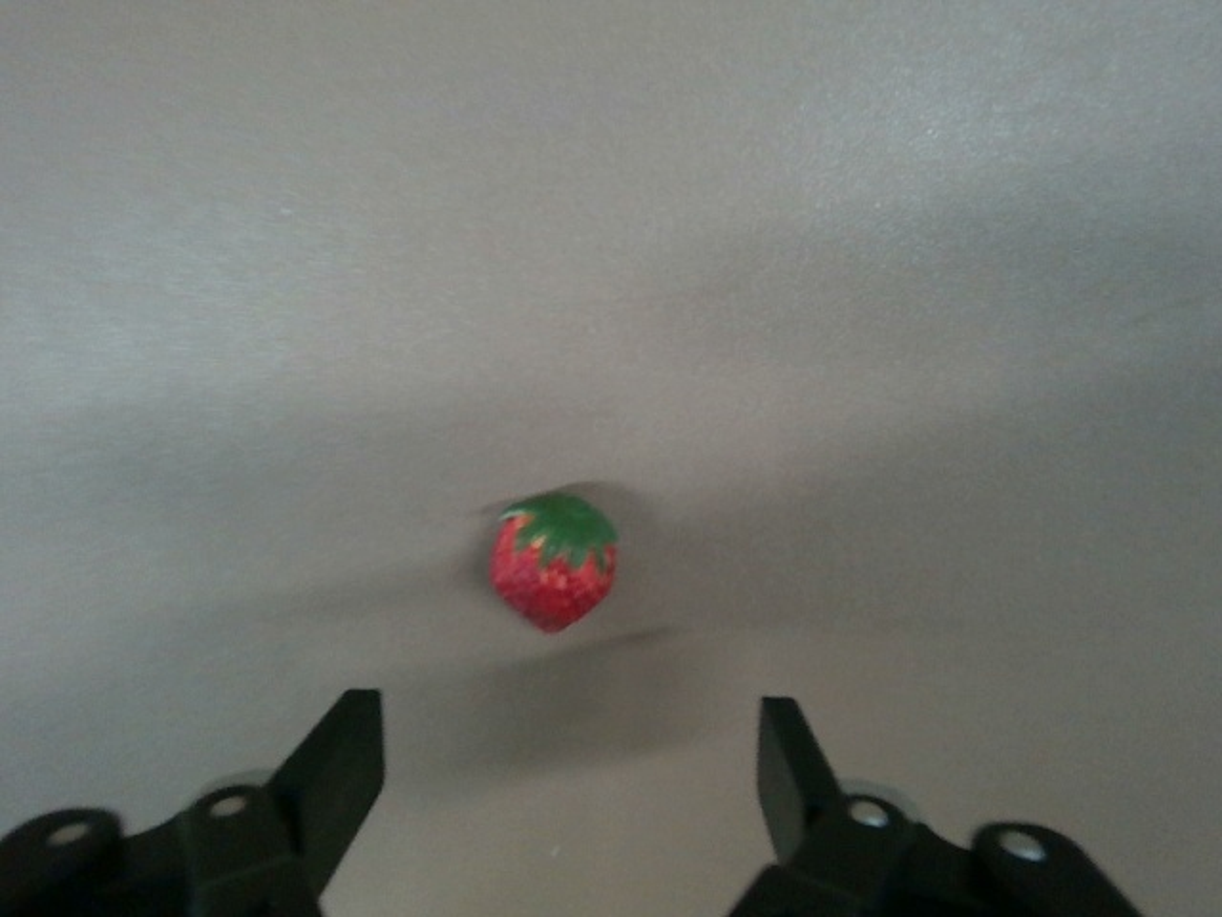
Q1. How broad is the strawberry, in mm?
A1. 31 mm.

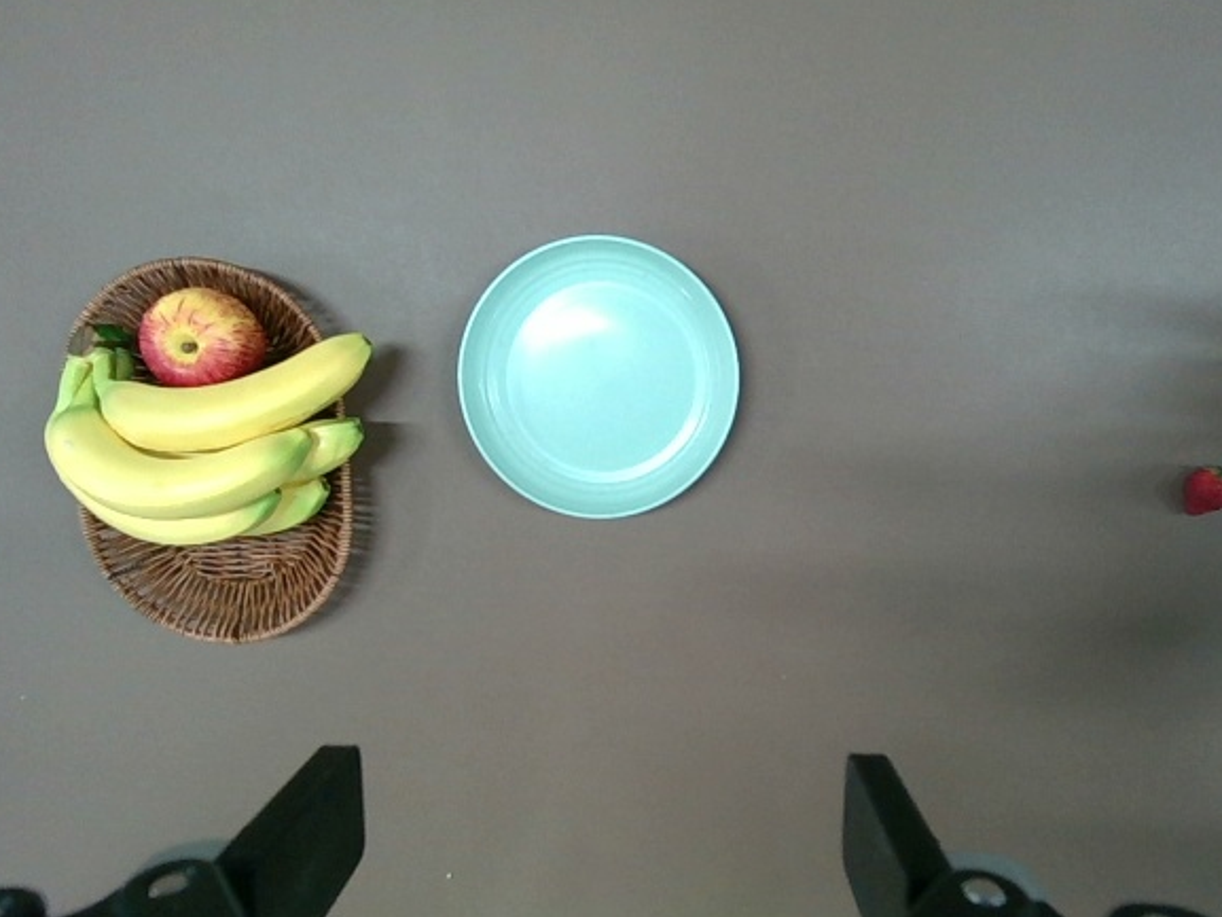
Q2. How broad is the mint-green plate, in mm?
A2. 197 mm.

